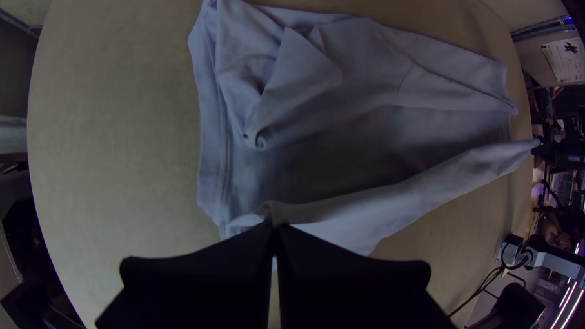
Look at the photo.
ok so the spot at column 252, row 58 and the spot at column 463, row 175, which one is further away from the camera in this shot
The spot at column 463, row 175 is more distant.
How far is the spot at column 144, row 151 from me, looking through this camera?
About 184 millimeters from the camera.
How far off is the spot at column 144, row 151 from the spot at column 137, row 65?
Roughly 95 millimeters.
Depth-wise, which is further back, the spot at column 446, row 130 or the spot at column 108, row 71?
The spot at column 446, row 130 is farther.
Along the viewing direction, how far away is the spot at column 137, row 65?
Close to 175 millimeters.
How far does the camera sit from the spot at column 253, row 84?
It's 180 millimeters away.
